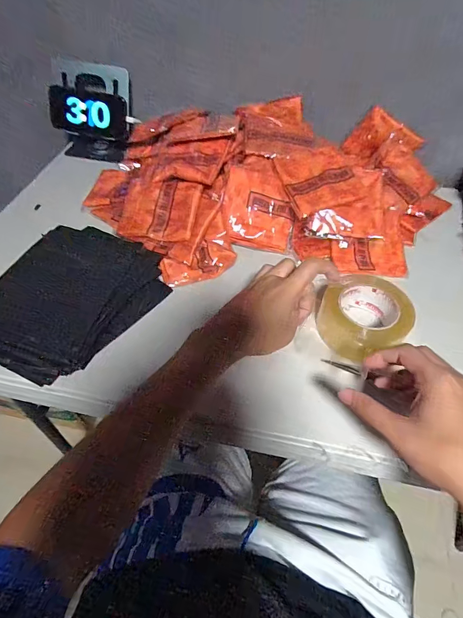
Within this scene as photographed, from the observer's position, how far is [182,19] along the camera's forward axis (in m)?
0.691

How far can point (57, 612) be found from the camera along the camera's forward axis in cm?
27.8

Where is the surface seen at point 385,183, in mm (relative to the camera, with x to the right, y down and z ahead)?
(271, -221, 631)

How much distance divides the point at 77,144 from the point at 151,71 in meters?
0.221

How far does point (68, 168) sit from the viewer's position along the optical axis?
0.744 metres

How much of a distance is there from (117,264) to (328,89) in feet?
1.910

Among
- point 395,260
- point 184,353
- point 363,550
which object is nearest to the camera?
point 184,353

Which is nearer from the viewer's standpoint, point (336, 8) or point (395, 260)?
point (395, 260)

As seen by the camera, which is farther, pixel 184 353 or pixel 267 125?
pixel 267 125

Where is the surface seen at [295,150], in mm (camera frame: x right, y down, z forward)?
(109, -270, 610)

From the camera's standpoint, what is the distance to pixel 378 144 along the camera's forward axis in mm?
684

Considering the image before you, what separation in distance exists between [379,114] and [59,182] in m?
0.642

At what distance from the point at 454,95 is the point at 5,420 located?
152.2cm

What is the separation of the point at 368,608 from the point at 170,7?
0.986 m

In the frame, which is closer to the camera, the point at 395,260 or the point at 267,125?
the point at 395,260

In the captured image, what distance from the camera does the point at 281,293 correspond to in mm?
396

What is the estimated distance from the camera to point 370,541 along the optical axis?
0.453m

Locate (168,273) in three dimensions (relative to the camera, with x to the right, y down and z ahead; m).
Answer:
(-0.099, -0.056, 0.560)

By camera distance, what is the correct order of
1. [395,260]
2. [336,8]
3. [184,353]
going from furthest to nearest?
[336,8] → [395,260] → [184,353]

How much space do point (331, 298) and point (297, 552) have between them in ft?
1.044

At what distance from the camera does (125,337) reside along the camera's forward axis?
491mm

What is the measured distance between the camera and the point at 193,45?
0.715 meters

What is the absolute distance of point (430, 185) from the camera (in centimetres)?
64.6
